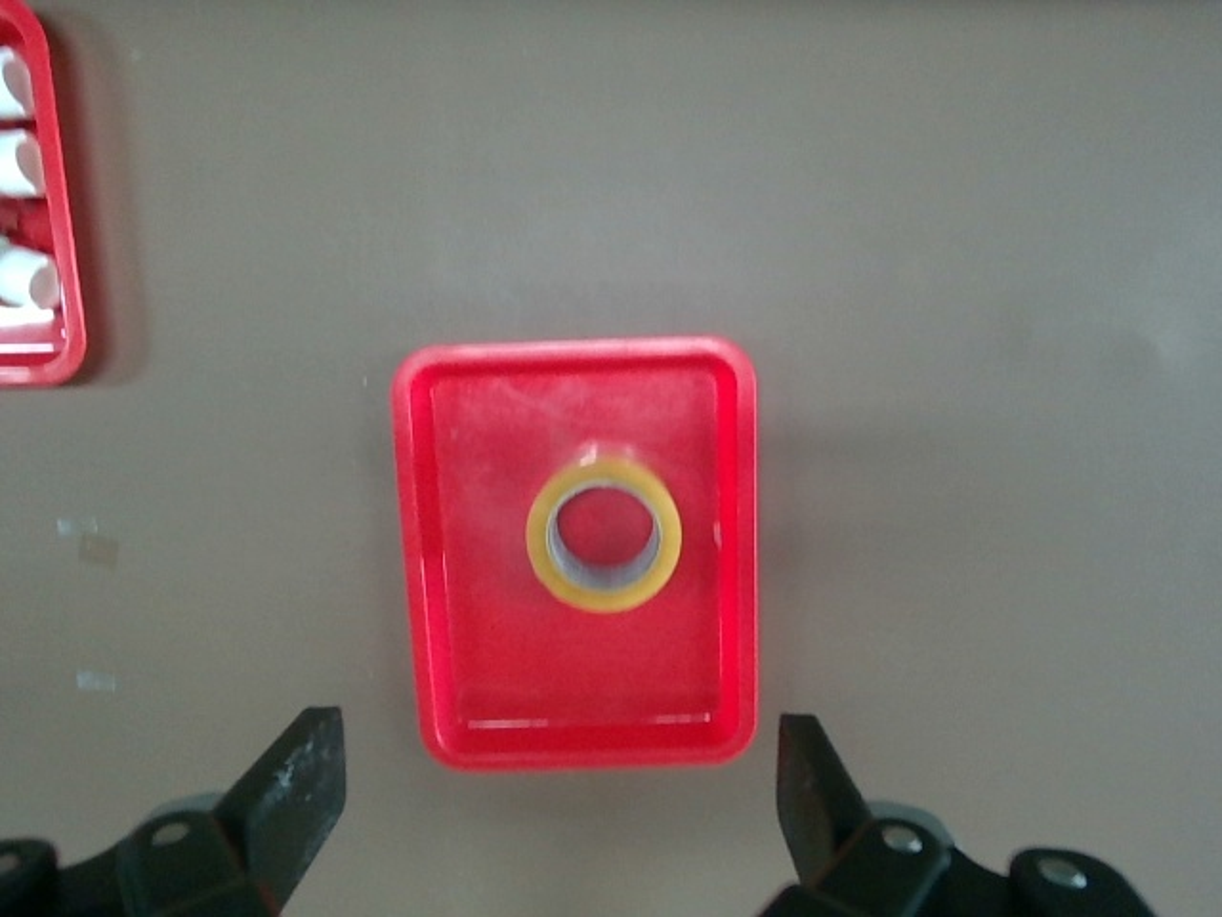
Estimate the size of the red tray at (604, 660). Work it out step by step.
True size ~ 33.0 cm
Opposite edges: (571, 343), (586, 765)
Size in pixels = sqrt((586 - 571)**2 + (765 - 343)**2) = 422 px
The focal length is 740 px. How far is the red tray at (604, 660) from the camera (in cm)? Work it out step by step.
Depth = focal length * true size / size in pixels = 740 * 33.0 / 422 = 57.9 cm
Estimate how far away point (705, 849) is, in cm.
63.0
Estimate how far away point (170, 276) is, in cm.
55.6
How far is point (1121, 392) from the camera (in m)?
0.56
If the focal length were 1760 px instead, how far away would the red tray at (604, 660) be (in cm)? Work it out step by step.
Depth = focal length * true size / size in pixels = 1760 * 33.0 / 422 = 137.6 cm
